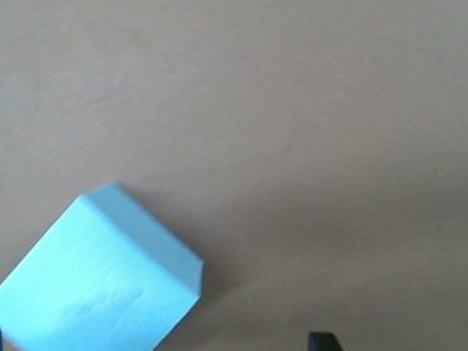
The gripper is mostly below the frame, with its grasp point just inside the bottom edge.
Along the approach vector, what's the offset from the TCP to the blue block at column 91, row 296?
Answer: About 3 centimeters along the axis.
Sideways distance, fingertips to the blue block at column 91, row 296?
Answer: Just about 3 centimeters left.
